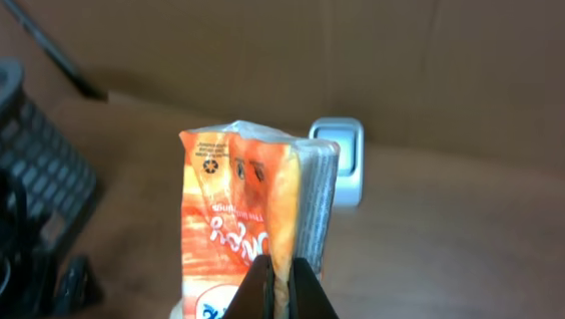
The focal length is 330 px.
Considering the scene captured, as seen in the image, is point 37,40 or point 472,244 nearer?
point 472,244

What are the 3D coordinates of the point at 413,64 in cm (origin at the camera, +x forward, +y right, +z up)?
(44.6, 18.2, 13.1)

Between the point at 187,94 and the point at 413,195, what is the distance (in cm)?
48.1

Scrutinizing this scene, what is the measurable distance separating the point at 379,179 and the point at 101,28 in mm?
585

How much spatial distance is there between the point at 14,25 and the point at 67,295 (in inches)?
22.67

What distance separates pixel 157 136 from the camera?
0.742m

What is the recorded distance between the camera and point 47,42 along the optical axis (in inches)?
27.35

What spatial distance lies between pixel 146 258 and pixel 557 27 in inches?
26.32

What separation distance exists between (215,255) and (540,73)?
468 millimetres

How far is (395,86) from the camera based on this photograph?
0.485 meters

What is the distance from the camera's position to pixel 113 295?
0.547m

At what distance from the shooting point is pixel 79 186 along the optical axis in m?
0.535

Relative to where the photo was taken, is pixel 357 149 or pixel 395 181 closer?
pixel 357 149

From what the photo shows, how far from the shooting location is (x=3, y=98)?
38.0 centimetres

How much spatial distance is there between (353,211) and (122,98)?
59.4cm

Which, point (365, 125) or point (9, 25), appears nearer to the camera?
point (365, 125)

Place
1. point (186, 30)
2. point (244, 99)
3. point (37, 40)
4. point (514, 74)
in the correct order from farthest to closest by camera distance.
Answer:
point (37, 40) → point (244, 99) → point (186, 30) → point (514, 74)

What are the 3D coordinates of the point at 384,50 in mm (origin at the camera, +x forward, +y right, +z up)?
(443, 140, 150)

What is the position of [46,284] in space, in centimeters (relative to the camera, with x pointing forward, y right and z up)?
(39.7, -28.8, -15.2)

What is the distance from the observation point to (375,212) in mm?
553

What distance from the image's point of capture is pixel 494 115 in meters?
0.466

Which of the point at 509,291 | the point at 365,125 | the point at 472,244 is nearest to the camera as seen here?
the point at 509,291

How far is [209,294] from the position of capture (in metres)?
0.108
